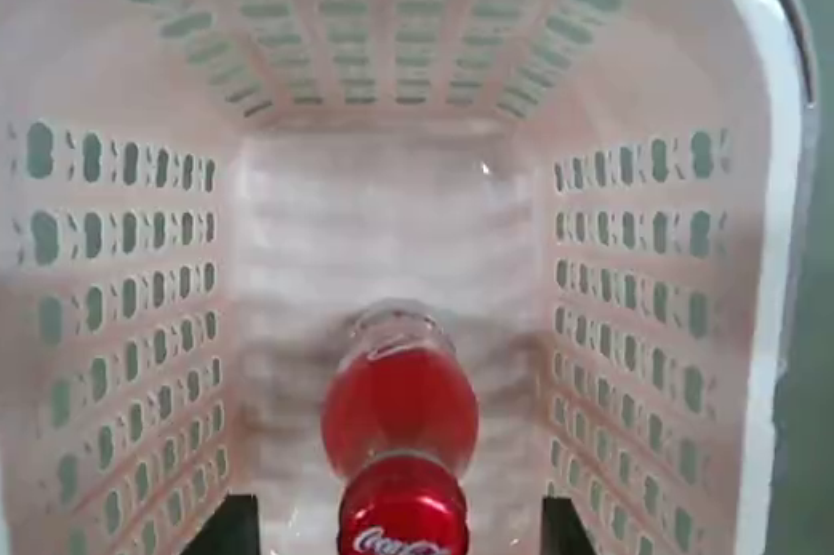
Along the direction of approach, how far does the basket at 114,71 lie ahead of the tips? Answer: It's 0.028 m.
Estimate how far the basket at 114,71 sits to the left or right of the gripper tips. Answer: 0.081 m to the left, roughly.
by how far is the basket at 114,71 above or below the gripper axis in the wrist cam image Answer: Jog 0.116 m up.
